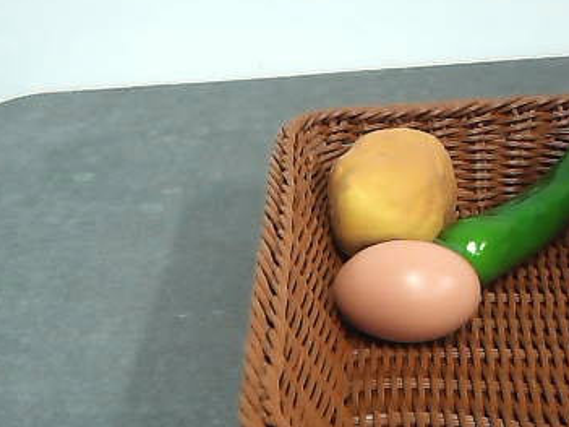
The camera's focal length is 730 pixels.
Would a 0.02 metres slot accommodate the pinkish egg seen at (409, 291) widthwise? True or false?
False
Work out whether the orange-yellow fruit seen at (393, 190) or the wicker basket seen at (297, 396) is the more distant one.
orange-yellow fruit
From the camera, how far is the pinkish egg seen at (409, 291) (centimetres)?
29.7
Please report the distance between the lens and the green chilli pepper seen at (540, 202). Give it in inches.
13.9
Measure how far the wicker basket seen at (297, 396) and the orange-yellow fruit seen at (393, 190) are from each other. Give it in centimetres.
13.5
